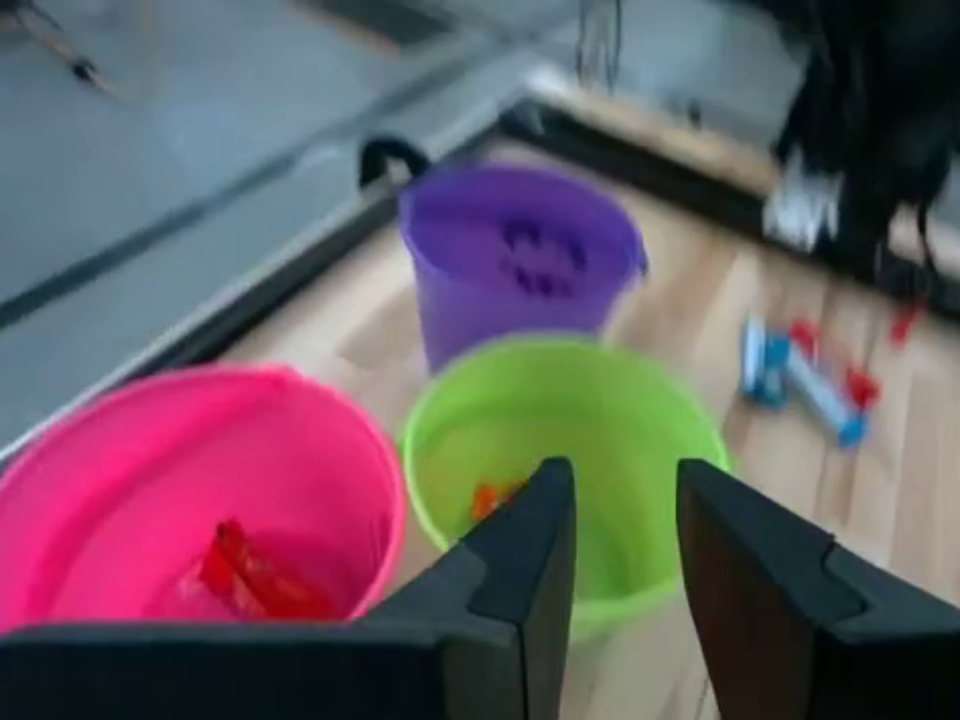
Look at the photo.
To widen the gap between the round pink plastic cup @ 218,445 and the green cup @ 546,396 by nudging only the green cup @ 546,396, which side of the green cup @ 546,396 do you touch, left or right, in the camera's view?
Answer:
left
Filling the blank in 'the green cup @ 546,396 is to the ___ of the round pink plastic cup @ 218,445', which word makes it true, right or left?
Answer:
right
